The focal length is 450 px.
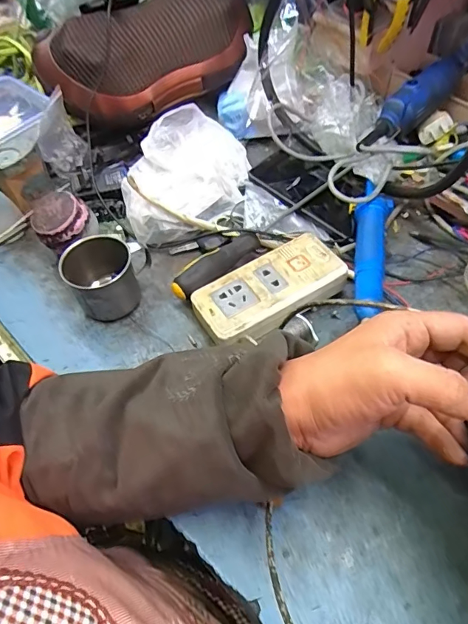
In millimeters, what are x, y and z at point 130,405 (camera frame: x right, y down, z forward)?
(-70, 64, 301)

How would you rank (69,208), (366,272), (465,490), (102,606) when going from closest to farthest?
(102,606) < (465,490) < (366,272) < (69,208)

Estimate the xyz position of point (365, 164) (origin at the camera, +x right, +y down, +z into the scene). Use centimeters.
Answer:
(14.9, -16.6, 53.1)

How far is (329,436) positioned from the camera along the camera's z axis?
0.280 meters

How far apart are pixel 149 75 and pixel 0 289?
341mm

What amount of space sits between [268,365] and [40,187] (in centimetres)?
44.6

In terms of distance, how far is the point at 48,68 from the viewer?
0.615 m

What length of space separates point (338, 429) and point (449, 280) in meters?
0.296

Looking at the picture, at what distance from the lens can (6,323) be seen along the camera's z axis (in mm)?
477

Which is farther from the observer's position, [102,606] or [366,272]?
[366,272]

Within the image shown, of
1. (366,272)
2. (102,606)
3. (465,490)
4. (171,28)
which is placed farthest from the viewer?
(171,28)

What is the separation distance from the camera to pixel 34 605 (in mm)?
199

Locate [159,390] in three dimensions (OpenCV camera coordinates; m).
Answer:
(-0.051, 0.053, 0.300)

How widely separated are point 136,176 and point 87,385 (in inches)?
11.79

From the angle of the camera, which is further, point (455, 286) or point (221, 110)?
point (221, 110)

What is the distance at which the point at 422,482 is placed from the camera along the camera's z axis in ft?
1.191

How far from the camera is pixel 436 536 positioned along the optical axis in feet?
1.115

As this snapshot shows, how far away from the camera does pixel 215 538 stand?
34.0 centimetres

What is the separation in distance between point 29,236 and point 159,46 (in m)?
0.305

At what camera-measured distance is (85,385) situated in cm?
33.0

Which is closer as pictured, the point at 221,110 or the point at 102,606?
the point at 102,606

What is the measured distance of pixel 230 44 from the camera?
1.994 ft

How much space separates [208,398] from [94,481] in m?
0.103
